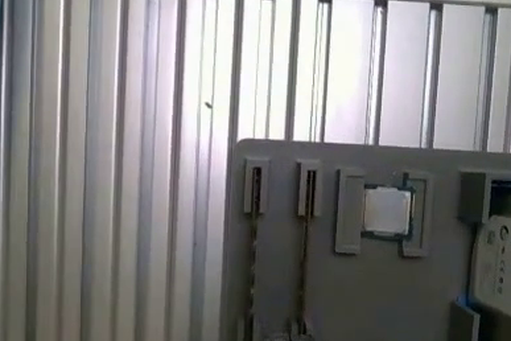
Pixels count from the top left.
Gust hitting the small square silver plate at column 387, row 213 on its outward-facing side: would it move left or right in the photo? left
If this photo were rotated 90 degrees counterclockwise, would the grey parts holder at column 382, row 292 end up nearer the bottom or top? top
